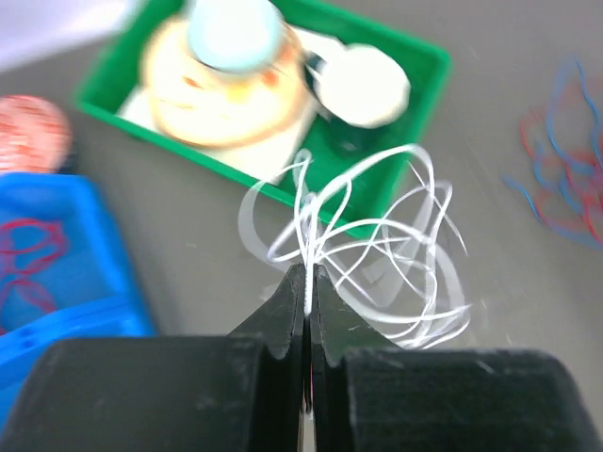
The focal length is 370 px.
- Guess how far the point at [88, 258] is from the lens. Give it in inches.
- About 17.1 inches
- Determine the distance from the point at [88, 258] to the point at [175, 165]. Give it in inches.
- About 6.0 inches
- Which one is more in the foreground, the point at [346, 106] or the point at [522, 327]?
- The point at [346, 106]
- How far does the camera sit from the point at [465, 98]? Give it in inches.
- About 18.8 inches
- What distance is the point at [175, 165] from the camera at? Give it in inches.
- About 18.2 inches
